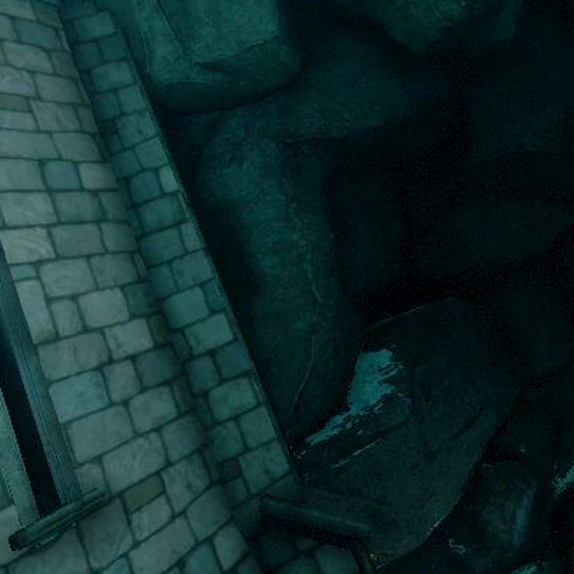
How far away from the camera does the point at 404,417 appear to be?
314 inches

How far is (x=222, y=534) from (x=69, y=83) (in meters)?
4.65

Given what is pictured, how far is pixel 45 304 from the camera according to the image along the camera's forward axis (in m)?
4.00

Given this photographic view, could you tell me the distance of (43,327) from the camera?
3.93 m

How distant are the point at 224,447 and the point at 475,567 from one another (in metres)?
8.31

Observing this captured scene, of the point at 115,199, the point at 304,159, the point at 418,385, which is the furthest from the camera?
the point at 418,385

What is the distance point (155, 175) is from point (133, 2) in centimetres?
189

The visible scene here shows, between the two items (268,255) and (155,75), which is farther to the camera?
(268,255)

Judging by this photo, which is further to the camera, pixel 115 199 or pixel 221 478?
pixel 115 199

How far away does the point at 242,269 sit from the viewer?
585 centimetres

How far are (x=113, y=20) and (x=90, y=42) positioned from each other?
37 cm

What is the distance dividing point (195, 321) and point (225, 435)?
1107 millimetres

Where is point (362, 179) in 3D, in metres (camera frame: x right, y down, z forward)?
(1.31, -1.85, 7.56)

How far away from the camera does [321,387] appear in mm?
6315

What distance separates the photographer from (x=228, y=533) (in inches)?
171

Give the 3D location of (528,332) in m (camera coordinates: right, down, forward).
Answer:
(5.44, 1.01, 9.85)

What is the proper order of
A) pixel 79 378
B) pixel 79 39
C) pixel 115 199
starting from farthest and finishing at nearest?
pixel 79 39 → pixel 115 199 → pixel 79 378

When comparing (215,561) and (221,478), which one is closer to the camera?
(215,561)

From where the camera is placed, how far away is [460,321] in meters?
9.50

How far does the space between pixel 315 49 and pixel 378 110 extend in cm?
124

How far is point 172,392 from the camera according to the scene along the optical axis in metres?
4.45

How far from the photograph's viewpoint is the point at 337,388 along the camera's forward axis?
6.78 metres

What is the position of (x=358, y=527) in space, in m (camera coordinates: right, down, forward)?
(0.67, 2.14, 4.31)
